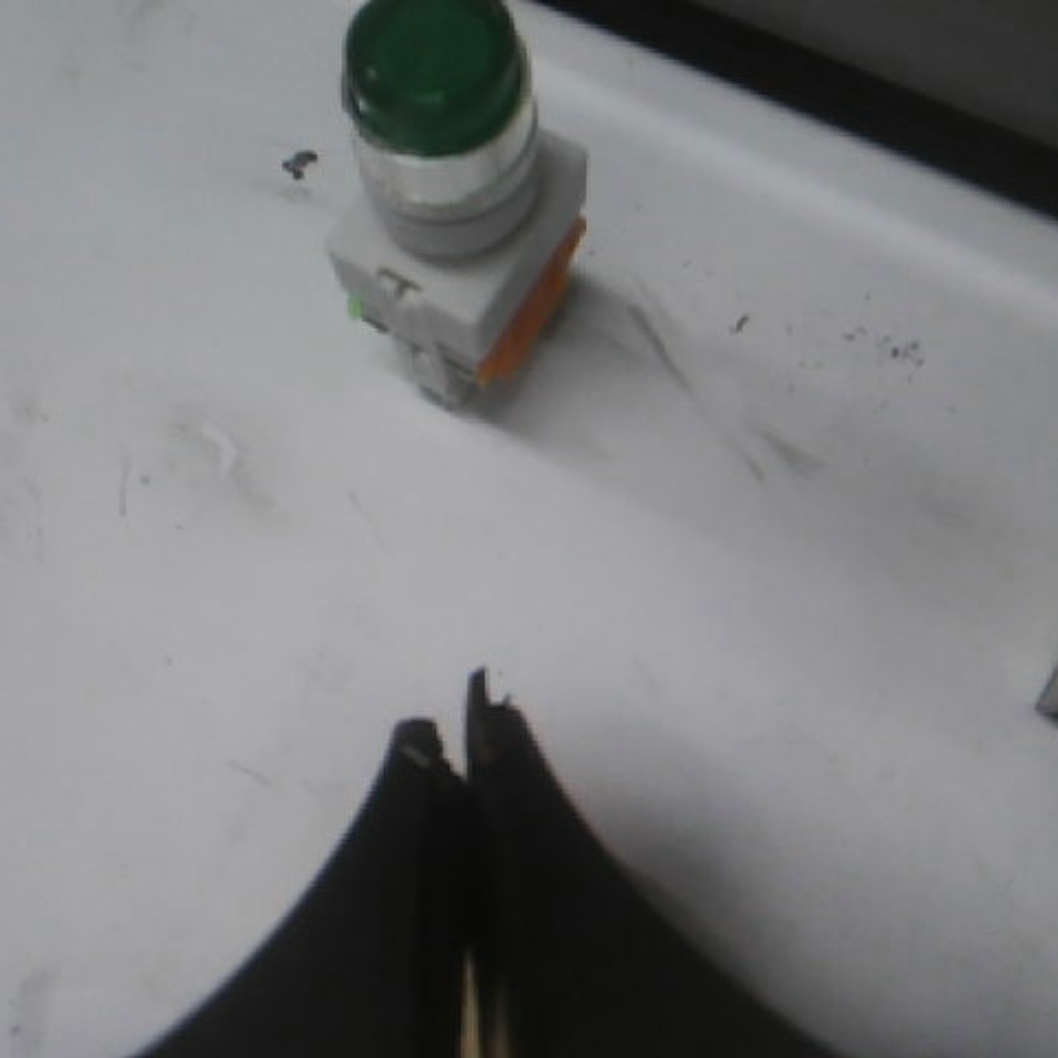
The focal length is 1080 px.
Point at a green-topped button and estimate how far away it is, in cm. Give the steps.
Location: (433, 87)
Edges: (344, 78), (523, 78)
Apparent size = 523 − 344 = 179 px
Physical size ≈ 2.4 cm
Depth = focal length × physical size ÷ apparent size = 1080 × 2.4 ÷ 179 = 14.5 cm
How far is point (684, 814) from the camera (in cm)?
19.0
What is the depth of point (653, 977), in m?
0.069
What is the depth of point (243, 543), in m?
0.213
